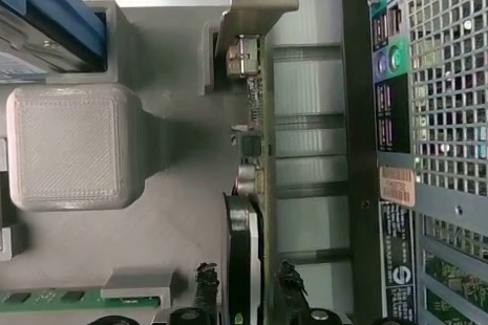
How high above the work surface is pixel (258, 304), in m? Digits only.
0.079
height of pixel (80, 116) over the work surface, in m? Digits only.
0.142
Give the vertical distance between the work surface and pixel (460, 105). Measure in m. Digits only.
0.092
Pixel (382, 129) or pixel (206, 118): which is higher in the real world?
pixel (382, 129)
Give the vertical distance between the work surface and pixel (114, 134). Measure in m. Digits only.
0.142
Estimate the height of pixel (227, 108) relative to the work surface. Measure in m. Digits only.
0.000
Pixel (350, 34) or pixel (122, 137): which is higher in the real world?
pixel (122, 137)
